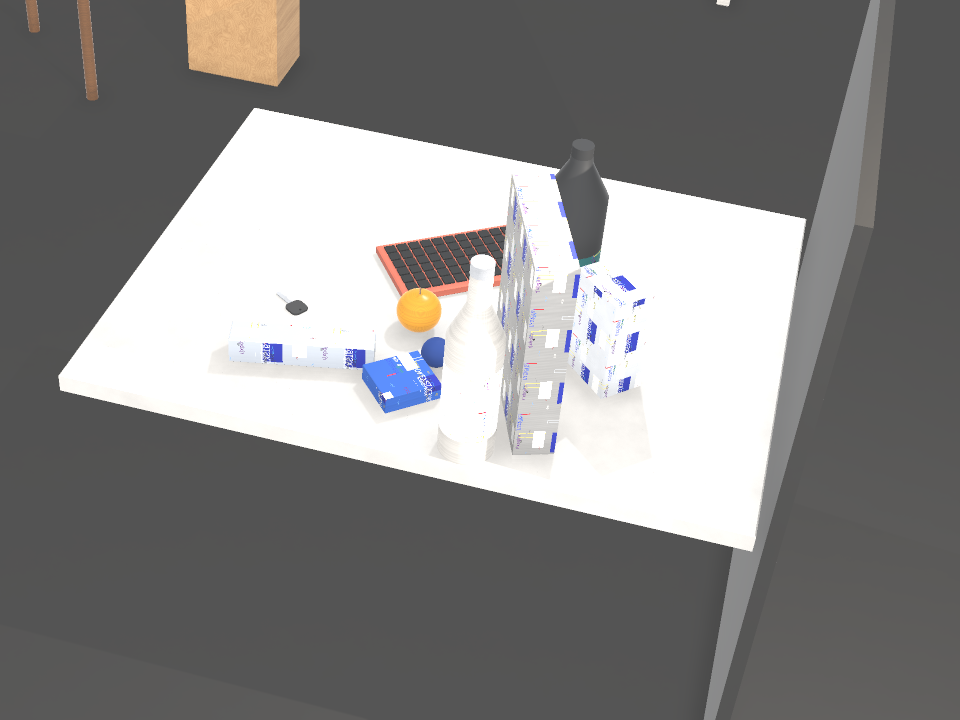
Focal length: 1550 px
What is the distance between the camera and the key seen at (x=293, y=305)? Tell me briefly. It's about 223 centimetres away.
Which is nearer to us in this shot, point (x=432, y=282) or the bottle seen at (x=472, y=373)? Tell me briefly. The nearer one is the bottle seen at (x=472, y=373).
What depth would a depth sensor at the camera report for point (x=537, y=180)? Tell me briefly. Estimated at 198 centimetres.
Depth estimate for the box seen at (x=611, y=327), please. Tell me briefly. Its depth is about 205 centimetres.
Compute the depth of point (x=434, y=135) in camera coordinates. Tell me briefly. It's about 379 centimetres away.
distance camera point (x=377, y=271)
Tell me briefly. It's roughly 232 centimetres from the lens.
